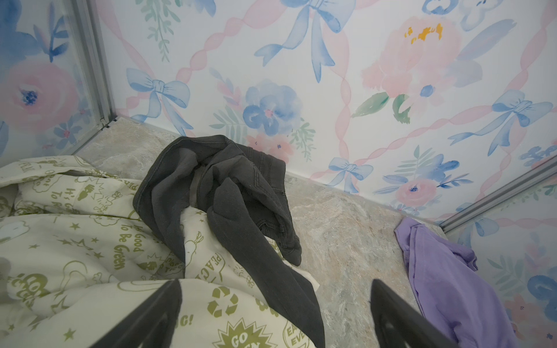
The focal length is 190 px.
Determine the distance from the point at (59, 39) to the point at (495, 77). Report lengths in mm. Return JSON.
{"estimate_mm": 895}
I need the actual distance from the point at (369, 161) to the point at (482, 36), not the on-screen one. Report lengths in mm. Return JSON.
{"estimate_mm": 327}
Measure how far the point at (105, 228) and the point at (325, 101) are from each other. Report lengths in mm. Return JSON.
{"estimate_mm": 483}
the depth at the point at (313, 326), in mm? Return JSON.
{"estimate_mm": 294}
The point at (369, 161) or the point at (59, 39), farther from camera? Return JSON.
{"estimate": "point at (369, 161)"}
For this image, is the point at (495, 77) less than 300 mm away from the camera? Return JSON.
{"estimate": false}
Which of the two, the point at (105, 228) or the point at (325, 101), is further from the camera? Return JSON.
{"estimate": "point at (325, 101)"}
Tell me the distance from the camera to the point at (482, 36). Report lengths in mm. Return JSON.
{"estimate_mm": 390}
